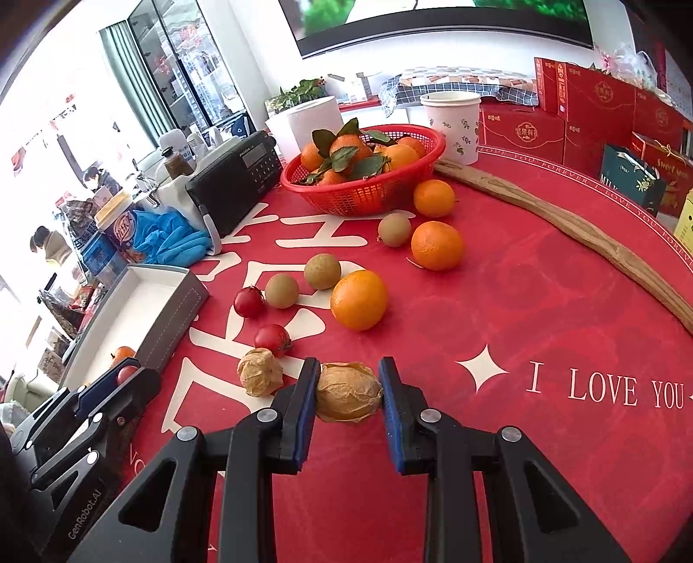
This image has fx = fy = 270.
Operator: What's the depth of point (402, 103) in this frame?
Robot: around 1.122 metres
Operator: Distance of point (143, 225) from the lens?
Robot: around 0.321 metres
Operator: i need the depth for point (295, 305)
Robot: around 0.199 metres
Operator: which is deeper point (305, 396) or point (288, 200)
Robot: point (288, 200)
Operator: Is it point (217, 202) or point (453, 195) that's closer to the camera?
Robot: point (453, 195)
